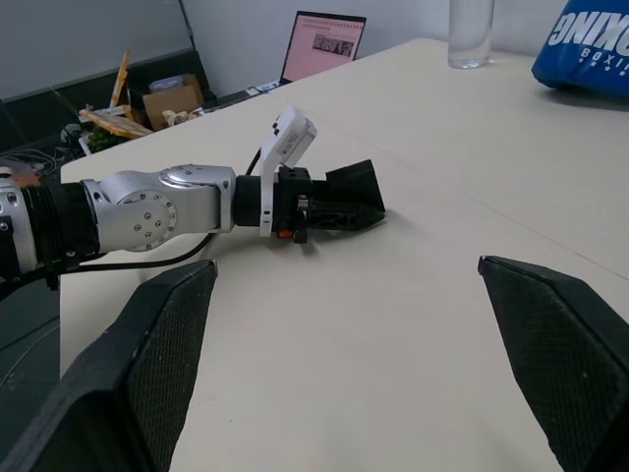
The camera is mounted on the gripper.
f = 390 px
Which sits closer to the camera, point (165,292) or point (103,275), in this frame? Format: JSON -> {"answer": "point (165,292)"}
How far is point (546,434) from me, looking through this camera? Measure in mm. Format: JSON -> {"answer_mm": 75}
Estimate the extra distance from the camera to point (66,206) compared with point (326,408). Measure in mm. Format: JSON -> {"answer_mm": 40}
the camera and point (408,316) less than 500 mm apart? Format: JSON -> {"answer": true}
distance from camera to point (141,374)? Measure in mm. Format: JSON -> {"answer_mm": 60}
